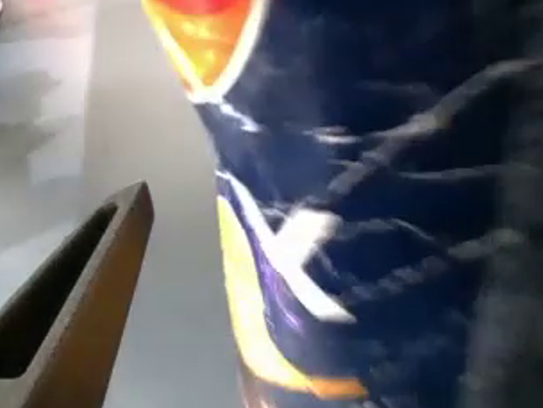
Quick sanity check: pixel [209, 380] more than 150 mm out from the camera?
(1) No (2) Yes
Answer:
(2) Yes
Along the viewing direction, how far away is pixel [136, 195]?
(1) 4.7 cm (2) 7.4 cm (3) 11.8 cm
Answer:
(3) 11.8 cm
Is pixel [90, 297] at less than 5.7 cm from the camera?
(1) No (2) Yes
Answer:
(1) No
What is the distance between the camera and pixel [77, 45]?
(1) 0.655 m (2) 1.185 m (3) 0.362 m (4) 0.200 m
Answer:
(3) 0.362 m
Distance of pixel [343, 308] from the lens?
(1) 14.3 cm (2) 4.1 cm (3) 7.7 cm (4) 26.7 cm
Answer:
(3) 7.7 cm
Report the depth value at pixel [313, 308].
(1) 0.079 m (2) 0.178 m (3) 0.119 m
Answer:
(1) 0.079 m
